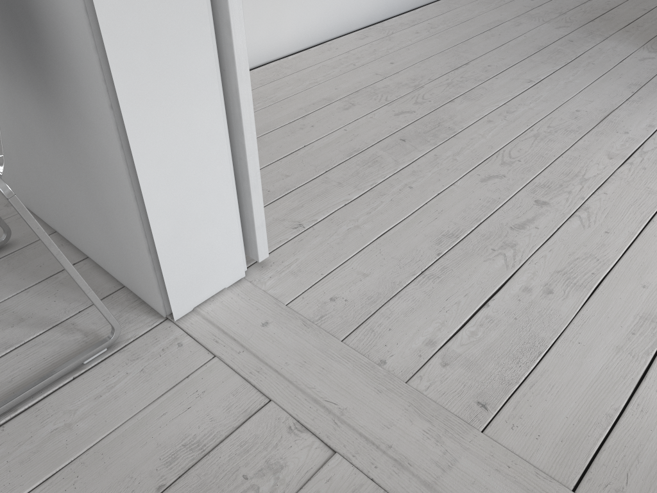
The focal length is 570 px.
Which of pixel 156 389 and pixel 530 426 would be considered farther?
pixel 156 389

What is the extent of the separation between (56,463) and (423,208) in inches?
43.3

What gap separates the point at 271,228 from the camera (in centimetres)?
158

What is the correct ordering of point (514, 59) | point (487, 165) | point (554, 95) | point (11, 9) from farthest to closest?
point (514, 59) > point (554, 95) > point (487, 165) > point (11, 9)

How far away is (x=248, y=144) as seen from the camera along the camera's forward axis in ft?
4.03

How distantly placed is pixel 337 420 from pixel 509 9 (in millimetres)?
2940

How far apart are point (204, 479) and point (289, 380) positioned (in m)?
0.25

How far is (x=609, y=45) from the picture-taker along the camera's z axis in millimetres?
2724

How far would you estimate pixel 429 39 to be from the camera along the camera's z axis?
2.86 m

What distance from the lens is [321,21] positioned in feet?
9.38

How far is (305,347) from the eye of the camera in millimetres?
1216

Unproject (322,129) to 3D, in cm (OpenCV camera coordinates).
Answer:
(-2, -41, 206)

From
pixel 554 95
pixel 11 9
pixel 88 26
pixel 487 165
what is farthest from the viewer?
pixel 554 95

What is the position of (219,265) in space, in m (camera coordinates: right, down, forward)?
(-0.25, 0.05, 1.33)

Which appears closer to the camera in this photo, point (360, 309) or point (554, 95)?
point (360, 309)

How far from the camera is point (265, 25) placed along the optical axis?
2.60 metres

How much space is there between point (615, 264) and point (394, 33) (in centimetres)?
194

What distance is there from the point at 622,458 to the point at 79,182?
122 centimetres

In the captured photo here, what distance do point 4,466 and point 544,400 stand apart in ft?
3.29

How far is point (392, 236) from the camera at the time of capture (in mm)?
1539

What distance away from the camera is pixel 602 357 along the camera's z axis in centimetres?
119

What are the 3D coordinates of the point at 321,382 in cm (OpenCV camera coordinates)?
(-1, 28, 114)

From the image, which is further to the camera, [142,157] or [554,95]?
[554,95]
